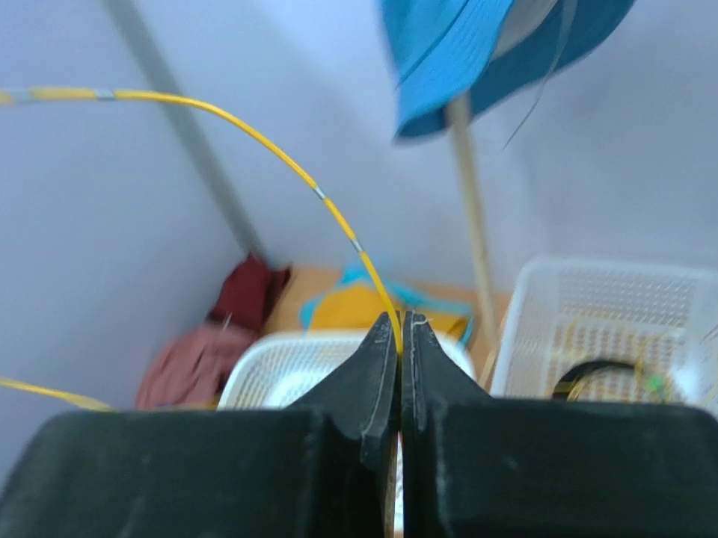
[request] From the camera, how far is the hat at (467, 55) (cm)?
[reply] 34.3cm
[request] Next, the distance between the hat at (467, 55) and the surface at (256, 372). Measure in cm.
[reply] 55.4cm
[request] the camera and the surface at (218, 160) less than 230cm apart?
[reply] yep
